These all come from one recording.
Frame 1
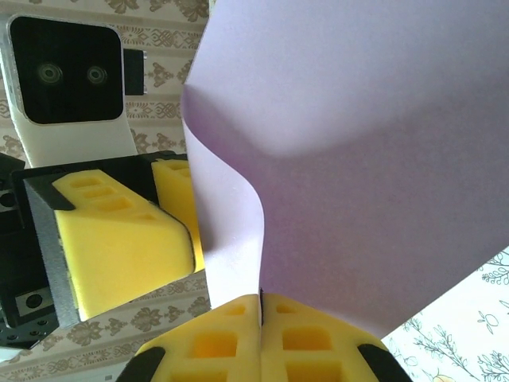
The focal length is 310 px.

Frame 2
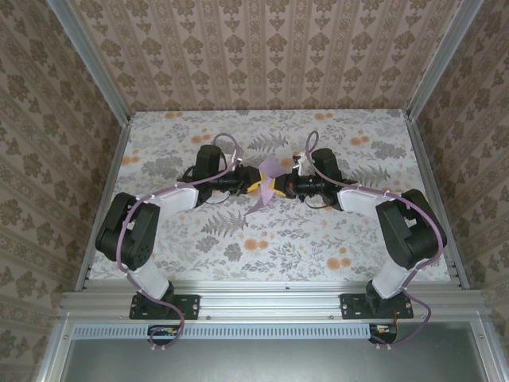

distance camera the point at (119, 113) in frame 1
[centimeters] About 15.4 centimeters.
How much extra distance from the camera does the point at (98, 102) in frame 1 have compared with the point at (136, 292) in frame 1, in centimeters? My estimate is 5.5 centimeters.
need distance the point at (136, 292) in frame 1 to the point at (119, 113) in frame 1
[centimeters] Just about 9.9 centimeters.
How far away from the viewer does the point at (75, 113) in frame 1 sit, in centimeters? About 14.2 centimeters.
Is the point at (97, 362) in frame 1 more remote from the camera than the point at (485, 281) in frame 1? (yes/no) yes
